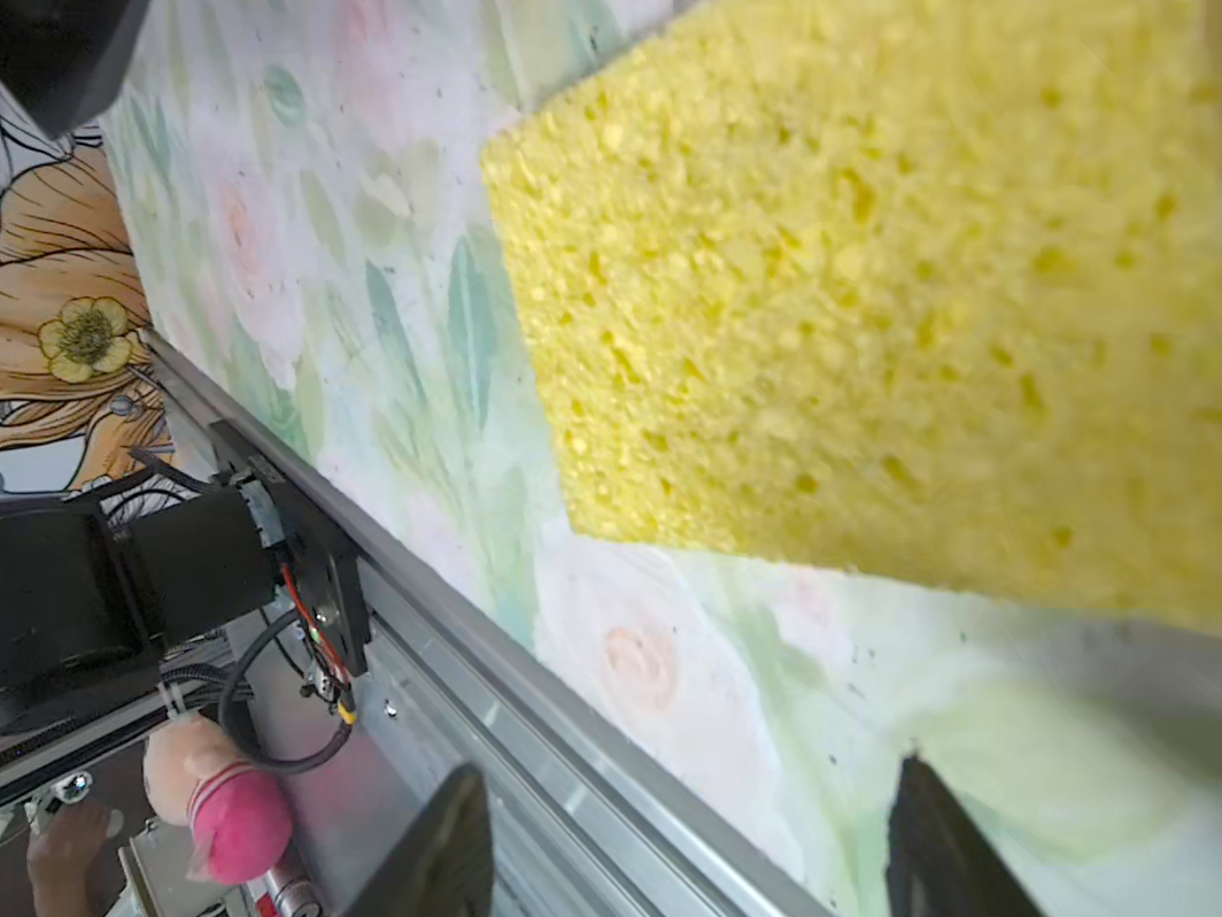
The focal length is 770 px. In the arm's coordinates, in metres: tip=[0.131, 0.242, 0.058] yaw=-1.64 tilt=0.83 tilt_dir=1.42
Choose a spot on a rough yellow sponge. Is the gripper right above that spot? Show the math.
Rough yellow sponge: pixel (882, 229)
Where the gripper would land: (902, 611)
Offset right in the image ≈ -0.002 m
Offset up in the image ≈ 0.060 m
Image right, in the arm's axes = (cos(yaw), sin(yaw)) = (cos(-1.64), sin(-1.64)) = (-0.069, -0.998)
Image up, in the arm's axes = (-sin(yaw), cos(yaw)) = (0.998, -0.069)
Move = offset right × image right + offset up × image up = -0.002 × (-0.069, -0.998) + 0.060 × (0.998, -0.069) = (0.060, -0.002) m
New position = tip + move = (0.131, 0.242) + (0.060, -0.002) = (0.191, 0.240) m
Length of the move = √(0.060² + (-0.002)²) = 0.060 m
Lined up (within 0.02 m)? 0.060 ≥ 0.02, so no
